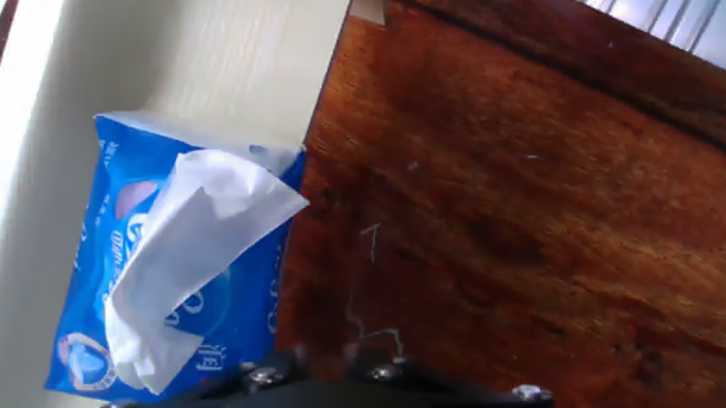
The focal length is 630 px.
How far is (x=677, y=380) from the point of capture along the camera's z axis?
59.3 cm

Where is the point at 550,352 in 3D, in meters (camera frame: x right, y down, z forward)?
(0.171, 0.136, 0.592)

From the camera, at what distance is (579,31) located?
22.29 inches

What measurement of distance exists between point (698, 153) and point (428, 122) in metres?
0.239

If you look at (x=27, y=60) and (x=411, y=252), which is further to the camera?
(x=411, y=252)

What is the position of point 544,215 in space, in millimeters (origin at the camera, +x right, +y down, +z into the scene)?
(164, 11, 581)

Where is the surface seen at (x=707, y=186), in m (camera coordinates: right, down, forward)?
(0.305, -0.016, 0.576)

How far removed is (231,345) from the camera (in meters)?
0.276

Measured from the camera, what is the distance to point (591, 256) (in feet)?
1.913

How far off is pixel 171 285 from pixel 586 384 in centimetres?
46.5

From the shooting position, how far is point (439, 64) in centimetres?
57.0

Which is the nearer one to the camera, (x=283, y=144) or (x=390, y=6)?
(x=283, y=144)

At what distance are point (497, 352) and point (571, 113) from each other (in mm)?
227

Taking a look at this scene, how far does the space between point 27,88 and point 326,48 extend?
0.511 feet

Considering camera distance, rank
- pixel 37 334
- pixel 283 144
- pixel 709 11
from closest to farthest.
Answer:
pixel 283 144 → pixel 37 334 → pixel 709 11

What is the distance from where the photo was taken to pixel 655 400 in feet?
1.951

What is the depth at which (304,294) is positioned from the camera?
23.25 inches

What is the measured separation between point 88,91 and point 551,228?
415 millimetres

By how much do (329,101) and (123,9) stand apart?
0.276 meters

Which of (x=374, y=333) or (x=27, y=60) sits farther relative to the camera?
(x=374, y=333)

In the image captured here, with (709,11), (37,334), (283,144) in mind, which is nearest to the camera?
(283,144)

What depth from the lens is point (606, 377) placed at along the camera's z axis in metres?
0.593

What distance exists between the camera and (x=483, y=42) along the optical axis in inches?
22.37
